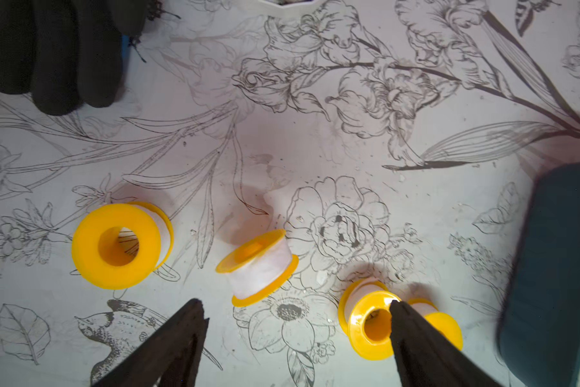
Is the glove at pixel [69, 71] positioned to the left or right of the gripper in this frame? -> left
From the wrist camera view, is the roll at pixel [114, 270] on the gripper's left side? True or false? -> true
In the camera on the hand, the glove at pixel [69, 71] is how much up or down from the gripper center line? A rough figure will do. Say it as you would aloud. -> nine centimetres up
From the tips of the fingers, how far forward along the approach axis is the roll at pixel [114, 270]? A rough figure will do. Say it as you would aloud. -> five centimetres
